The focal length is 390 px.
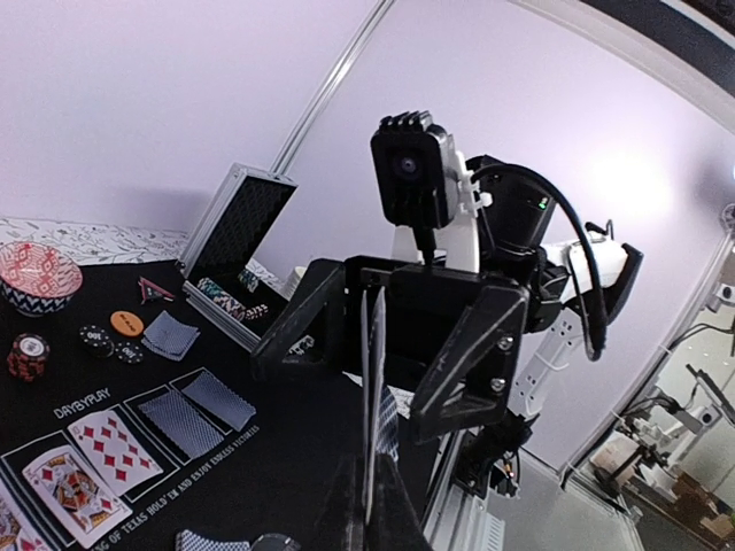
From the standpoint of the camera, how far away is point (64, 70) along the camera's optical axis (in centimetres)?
41.1

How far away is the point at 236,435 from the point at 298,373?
0.297 m

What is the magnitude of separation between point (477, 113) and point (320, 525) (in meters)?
0.920

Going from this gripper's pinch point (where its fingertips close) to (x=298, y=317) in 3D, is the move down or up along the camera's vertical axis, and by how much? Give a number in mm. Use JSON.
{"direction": "up", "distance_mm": 31}

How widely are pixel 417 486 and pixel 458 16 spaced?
3.388 ft

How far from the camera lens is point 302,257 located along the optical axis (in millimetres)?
999

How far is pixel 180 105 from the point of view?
642mm

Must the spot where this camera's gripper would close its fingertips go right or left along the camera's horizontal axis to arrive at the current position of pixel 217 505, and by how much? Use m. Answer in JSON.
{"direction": "left", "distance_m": 0.140}

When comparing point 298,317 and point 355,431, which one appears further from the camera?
point 355,431

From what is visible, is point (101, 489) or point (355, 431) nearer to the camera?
point (101, 489)

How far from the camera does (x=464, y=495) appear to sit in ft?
1.745

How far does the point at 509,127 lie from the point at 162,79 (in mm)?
728

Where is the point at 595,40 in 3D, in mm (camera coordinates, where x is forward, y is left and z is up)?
(722, -560, 557)

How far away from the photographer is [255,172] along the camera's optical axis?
58.1 centimetres

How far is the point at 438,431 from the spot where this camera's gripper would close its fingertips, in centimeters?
6.0

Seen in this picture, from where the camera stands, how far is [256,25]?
0.663m

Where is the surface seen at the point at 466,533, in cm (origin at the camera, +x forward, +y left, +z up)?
(44.5, -14.2, -36.3)

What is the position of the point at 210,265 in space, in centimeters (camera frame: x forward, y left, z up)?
(64.2, 26.5, 0.9)

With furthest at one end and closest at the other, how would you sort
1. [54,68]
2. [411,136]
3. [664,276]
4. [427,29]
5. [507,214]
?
[427,29]
[664,276]
[54,68]
[507,214]
[411,136]

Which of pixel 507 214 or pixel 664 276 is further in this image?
pixel 664 276

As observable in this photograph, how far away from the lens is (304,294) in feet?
0.606

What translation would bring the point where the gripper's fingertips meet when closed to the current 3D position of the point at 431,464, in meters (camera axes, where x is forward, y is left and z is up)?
(0.480, -0.108, -0.261)

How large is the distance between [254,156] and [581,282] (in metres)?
0.794

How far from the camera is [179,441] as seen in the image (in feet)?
1.140

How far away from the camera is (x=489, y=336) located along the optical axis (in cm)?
15.4

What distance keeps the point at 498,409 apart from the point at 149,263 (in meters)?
0.636

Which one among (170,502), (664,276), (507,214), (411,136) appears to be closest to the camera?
(411,136)
